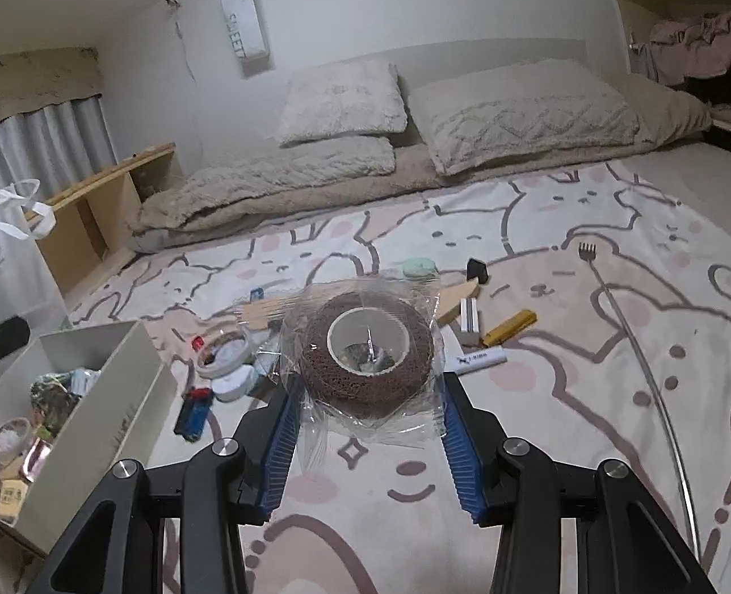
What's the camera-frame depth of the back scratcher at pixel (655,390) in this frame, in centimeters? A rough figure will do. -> 23 centimeters
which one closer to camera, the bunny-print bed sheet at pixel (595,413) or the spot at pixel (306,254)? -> the bunny-print bed sheet at pixel (595,413)
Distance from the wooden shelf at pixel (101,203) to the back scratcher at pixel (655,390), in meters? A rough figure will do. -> 1.49 meters
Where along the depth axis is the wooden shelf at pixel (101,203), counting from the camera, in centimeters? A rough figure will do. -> 97 centimeters
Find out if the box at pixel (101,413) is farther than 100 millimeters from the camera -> yes
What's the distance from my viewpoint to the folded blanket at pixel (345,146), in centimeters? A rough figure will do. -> 92 centimeters
